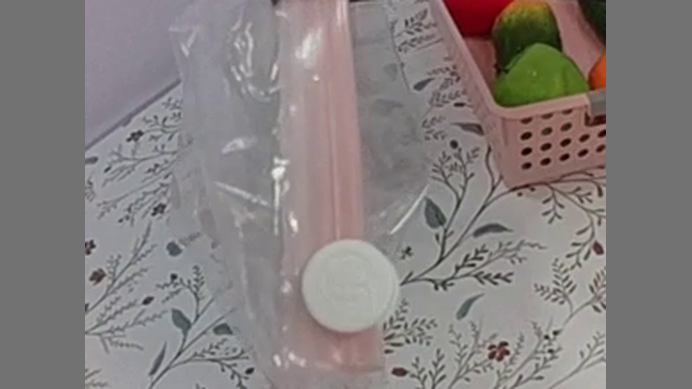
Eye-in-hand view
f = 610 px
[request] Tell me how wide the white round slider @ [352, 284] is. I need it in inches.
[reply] about 0.6 inches
